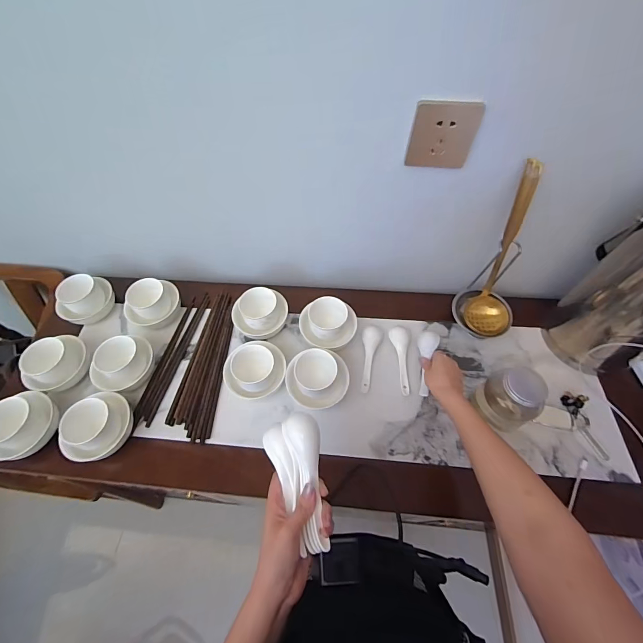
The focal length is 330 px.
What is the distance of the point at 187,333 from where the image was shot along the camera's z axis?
686 mm

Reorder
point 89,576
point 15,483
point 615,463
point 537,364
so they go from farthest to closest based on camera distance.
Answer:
1. point 89,576
2. point 15,483
3. point 537,364
4. point 615,463

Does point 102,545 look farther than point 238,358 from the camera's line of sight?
Yes

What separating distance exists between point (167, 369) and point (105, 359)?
0.353 ft

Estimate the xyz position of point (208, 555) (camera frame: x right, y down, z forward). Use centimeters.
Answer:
(-62.5, 128.5, 190.5)

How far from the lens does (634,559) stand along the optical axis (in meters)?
0.67

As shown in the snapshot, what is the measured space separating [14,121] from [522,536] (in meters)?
2.51

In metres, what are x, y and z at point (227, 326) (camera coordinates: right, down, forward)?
(-0.196, 0.010, 0.689)

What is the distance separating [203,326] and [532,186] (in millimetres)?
629

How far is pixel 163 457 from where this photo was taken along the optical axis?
0.61 metres

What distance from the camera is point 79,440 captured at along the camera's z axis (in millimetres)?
508

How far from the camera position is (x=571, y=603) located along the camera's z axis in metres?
0.28

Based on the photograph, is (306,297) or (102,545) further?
(102,545)

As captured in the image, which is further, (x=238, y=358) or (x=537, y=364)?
(x=537, y=364)

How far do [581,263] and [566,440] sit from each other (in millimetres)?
313

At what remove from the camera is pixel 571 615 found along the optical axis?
0.28 meters

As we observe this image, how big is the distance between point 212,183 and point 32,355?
1.928 feet

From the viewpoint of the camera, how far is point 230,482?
1.939 ft

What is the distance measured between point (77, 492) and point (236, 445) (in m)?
0.67

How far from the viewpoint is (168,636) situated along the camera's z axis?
5.593ft

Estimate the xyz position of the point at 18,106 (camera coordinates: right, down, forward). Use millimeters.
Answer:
(-1433, -1019, 1469)

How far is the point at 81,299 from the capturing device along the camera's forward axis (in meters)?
0.67

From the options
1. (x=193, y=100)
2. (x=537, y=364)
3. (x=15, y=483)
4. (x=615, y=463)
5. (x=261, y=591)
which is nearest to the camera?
(x=261, y=591)
